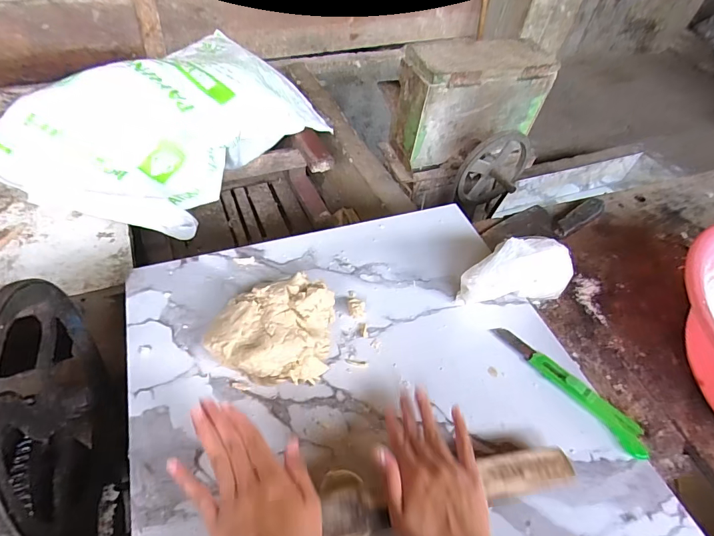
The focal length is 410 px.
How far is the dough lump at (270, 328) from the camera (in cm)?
45.0
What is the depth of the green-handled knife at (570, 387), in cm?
47.6
